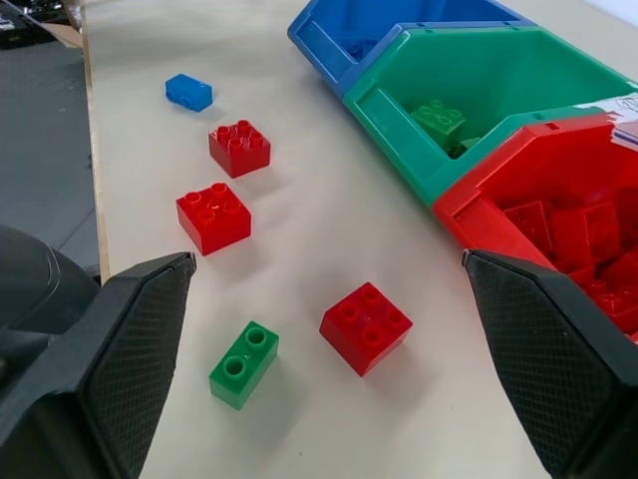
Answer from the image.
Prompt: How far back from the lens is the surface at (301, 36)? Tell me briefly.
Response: The z-distance from the camera to the surface at (301, 36) is 346 millimeters.

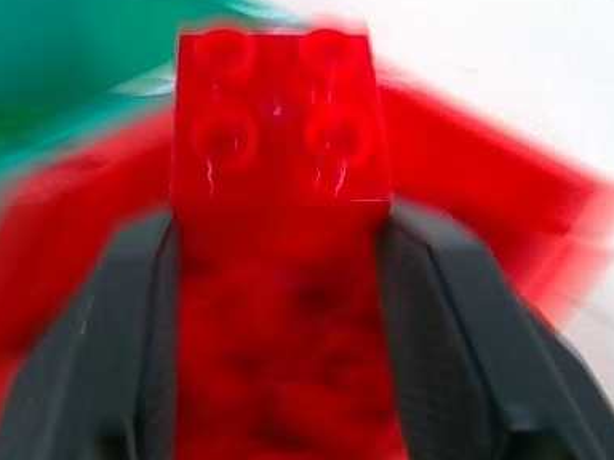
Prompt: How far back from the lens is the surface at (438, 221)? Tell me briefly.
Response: The z-distance from the camera to the surface at (438, 221) is 88 millimeters.

